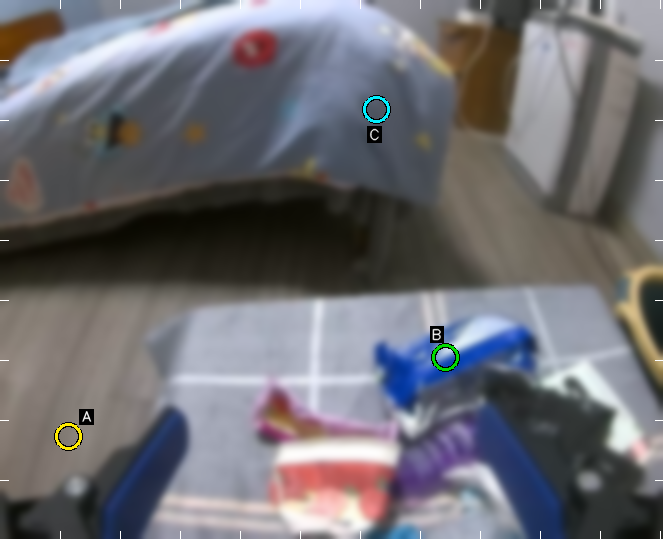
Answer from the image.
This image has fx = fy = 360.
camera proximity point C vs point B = point B
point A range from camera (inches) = 18.3
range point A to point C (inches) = 30.8
